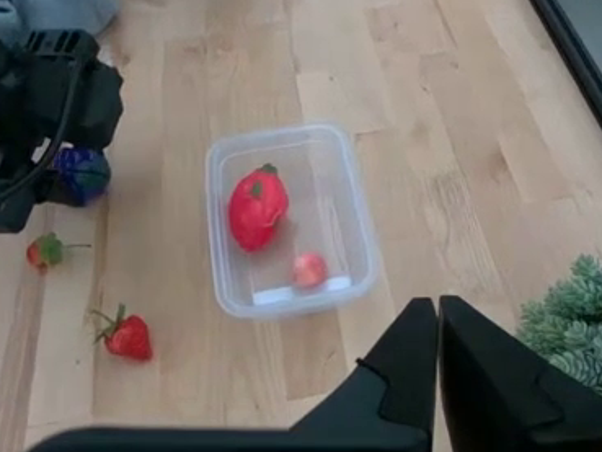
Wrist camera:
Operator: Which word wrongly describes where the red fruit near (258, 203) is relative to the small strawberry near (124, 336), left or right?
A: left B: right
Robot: A: left
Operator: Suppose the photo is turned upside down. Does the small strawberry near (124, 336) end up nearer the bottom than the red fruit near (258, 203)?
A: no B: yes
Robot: A: no
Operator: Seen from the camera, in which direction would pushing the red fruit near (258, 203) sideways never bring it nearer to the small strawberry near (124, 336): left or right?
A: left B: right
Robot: B: right
